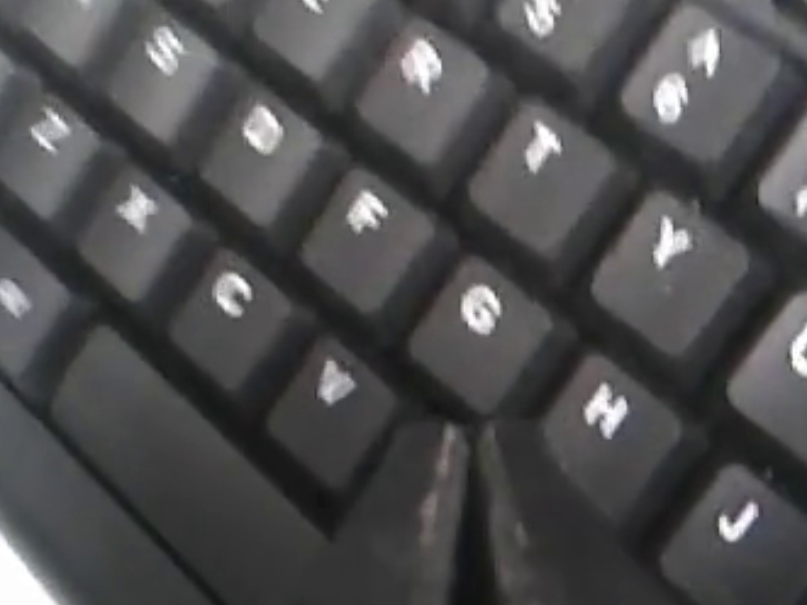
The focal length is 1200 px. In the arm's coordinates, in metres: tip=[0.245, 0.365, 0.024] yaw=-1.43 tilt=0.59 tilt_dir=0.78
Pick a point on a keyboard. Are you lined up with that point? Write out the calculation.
Keyboard: pixel (296, 76)
Going straight down, the gripper lands at: (529, 544)
Offset right in the image: about -0.032 m
Offset up in the image: about 0.057 m
Image right, in the arm's axes = (cos(yaw), sin(yaw)) = (cos(-1.43), sin(-1.43)) = (0.140, -0.990)
Image up, in the arm's axes = (-sin(yaw), cos(yaw)) = (0.990, 0.140)
Move = offset right * image right + offset up * image up = -0.032 * (0.140, -0.990) + 0.057 * (0.990, 0.140) = (0.052, 0.040) m
Target = tip + move = (0.245, 0.365) + (0.052, 0.040) = (0.297, 0.405) m
Length of the move = sqrt(0.052^2 + 0.040^2) = 0.066 m
Lined up (within 0.02 m)? 0.066 >= 0.02, so no
